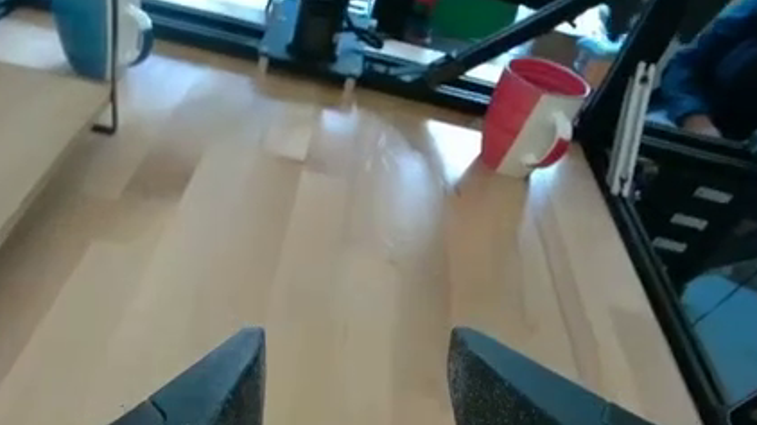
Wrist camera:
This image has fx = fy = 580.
Do you know how wide the red mug is? Reply in plain English. The real-world width of the red mug is close to 9.4 centimetres.
